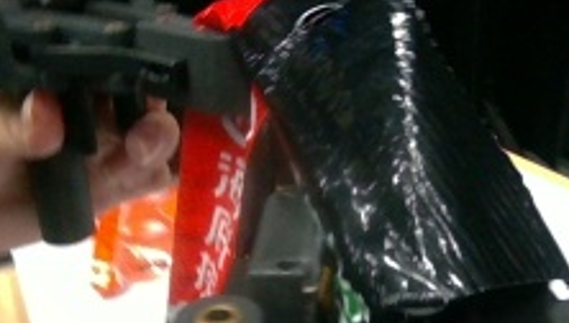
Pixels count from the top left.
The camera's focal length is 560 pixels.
For pixel (173, 88) and pixel (506, 37), which is farther from the camera?
Options: pixel (173, 88) | pixel (506, 37)
Answer: pixel (506, 37)
camera to pixel (280, 288) distance pls
Options: 1.1 in | 1.8 in | 3.0 in | 0.7 in
Answer: 3.0 in
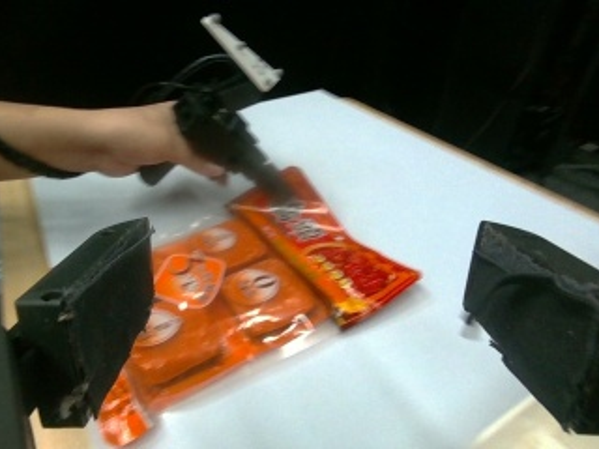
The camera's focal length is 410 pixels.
For pixel (487, 279) and pixel (528, 137), which is farther from the camera?
Options: pixel (528, 137) | pixel (487, 279)
Answer: pixel (528, 137)
camera to pixel (341, 206) distance pls
Options: 11.8 in | 17.6 in
Answer: 17.6 in
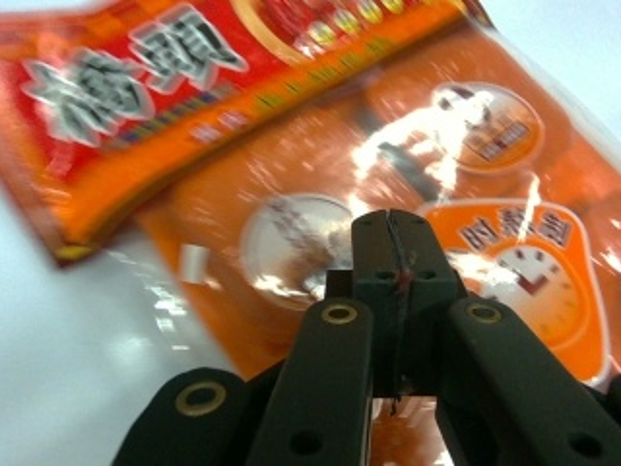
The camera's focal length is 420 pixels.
For pixel (612, 94) and pixel (2, 148), which is farther from the camera?
Options: pixel (2, 148) | pixel (612, 94)
Answer: pixel (612, 94)
camera to pixel (113, 346) distance pls
Options: 9.4 in | 2.5 in | 4.8 in | 18.5 in
Answer: 4.8 in
